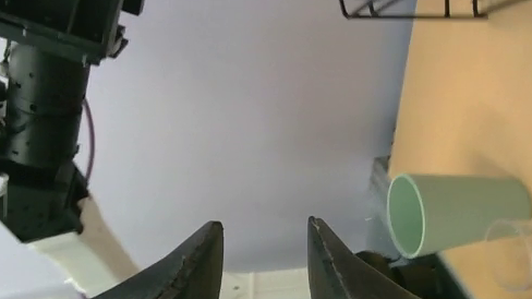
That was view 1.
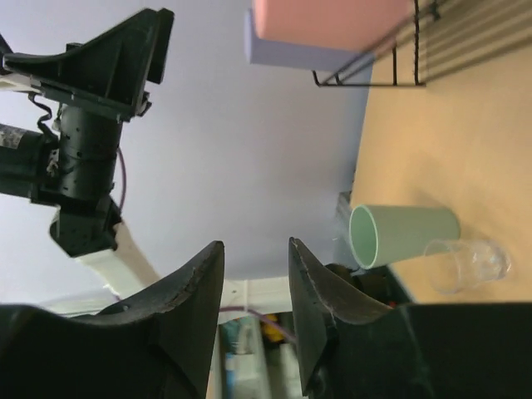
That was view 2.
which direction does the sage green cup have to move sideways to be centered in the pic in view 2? left
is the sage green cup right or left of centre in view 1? right
